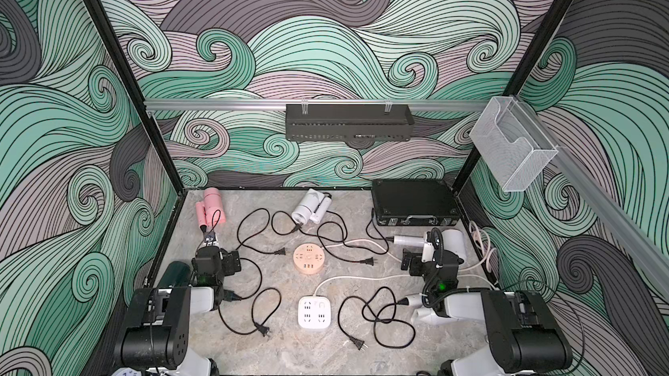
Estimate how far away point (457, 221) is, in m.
1.08
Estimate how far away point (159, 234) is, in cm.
112.3
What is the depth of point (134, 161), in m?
0.96
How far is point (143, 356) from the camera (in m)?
0.44
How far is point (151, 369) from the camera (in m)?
0.46
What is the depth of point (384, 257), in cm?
102.3
